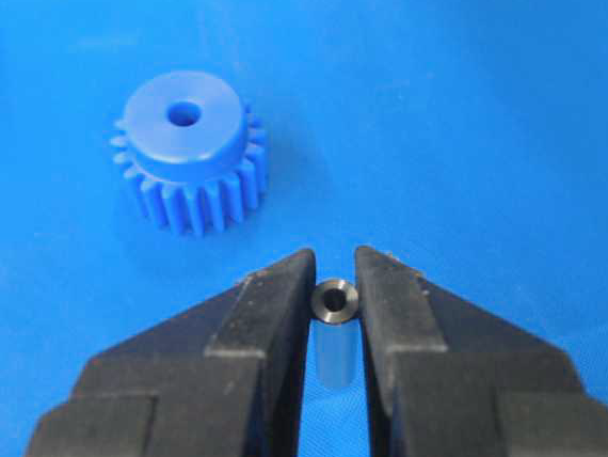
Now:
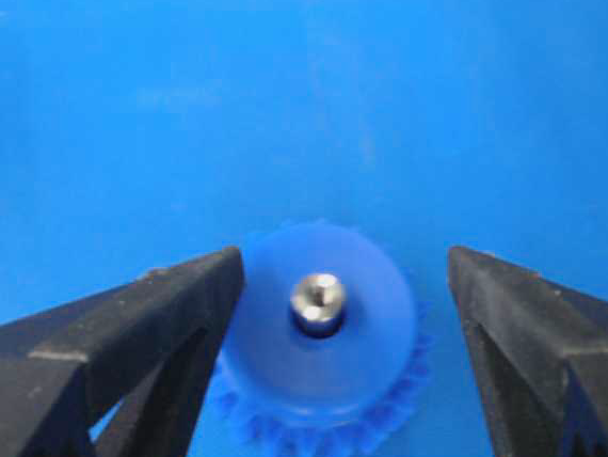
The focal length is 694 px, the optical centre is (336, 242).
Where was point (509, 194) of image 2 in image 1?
[324, 86]
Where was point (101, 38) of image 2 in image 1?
[52, 19]
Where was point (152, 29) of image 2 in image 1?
[85, 11]
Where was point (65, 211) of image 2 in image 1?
[32, 115]
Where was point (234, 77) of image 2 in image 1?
[141, 34]
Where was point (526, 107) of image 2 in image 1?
[336, 37]
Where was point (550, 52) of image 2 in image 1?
[353, 5]
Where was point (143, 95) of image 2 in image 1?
[80, 48]
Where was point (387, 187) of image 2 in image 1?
[243, 87]
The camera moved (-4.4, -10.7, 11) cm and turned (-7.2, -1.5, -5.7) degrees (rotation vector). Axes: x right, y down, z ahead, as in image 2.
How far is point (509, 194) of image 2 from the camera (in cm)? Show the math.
Match in image 1: (324, 86)
Lens distortion: small
With the camera's turn undone = (324, 86) rotated by (7.2, 1.5, 5.7) degrees = (363, -8)
Disparity in y = -8 - 194 = -202 px
Pixels from centre = -8 - 242 = -250 px
Depth = (focal length × move down - pixels from centre × move ahead) / disparity = (694 × (-10.7) - (-250) × 11) / (-202) = (-7425.8 - (-2750)) / (-202) = -4675.8 / (-202) = 23.1 cm
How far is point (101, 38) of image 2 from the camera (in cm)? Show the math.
Match in image 1: (52, 19)
Lens distortion: small
With the camera's turn undone = (52, 19) rotated by (7.2, 1.5, 5.7) degrees = (88, -107)
Disparity in y = -107 - 38 = -145 px
Pixels from centre = -107 - 242 = -349 px
Depth = (focal length × move down - pixels from centre × move ahead) / disparity = (694 × (-10.7) - (-349) × 11) / (-145) = (-7425.8 - (-3839)) / (-145) = -3586.8 / (-145) = 24.7 cm
